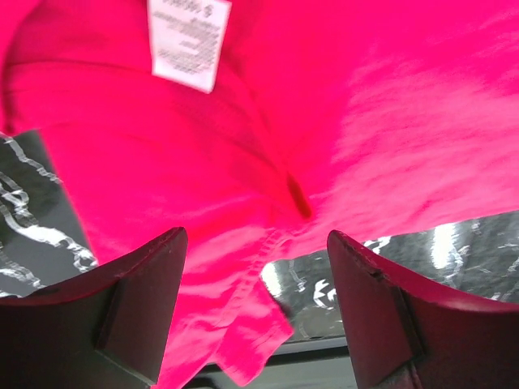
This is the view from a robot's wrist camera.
> How deep is the red cloth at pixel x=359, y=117 relative to the fingertips, in the gripper's pointing direction? A rough figure will do. Say it as you would aloud.
five centimetres
> Follow the gripper's pointing line: does it get within 4.1 centimetres of the red cloth? (yes/no)
no
> whats the distance gripper tips -> the white care label
A rough figure will do. Say it as you would aloud.
eight centimetres
